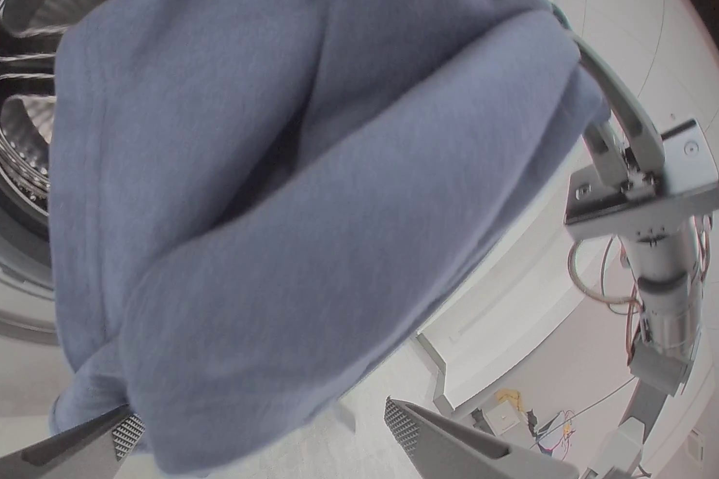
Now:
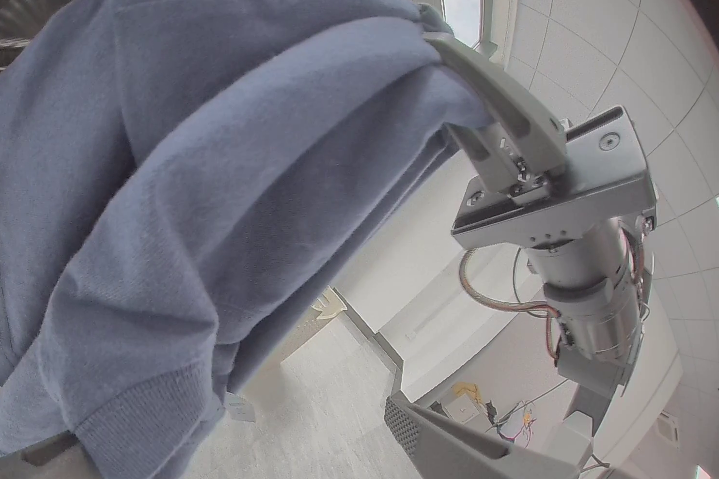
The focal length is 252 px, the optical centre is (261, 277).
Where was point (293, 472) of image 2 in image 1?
[338, 475]
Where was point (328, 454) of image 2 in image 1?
[372, 457]
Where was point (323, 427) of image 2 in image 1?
[368, 429]
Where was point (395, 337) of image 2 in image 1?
[438, 339]
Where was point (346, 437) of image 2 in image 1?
[389, 440]
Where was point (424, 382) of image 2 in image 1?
[467, 387]
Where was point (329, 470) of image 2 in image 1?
[372, 473]
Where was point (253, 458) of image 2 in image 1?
[301, 458]
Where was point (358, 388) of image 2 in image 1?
[402, 391]
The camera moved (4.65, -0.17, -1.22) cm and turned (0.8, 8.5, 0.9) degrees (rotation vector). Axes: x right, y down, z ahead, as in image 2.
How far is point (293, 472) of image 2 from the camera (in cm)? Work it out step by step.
Match in image 1: (338, 475)
Lens distortion: too large to triangulate
Depth by eye ≈ 59.6 cm
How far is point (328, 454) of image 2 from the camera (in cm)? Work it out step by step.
Match in image 1: (372, 457)
Lens distortion: too large to triangulate
Depth by eye ≈ 74.2 cm
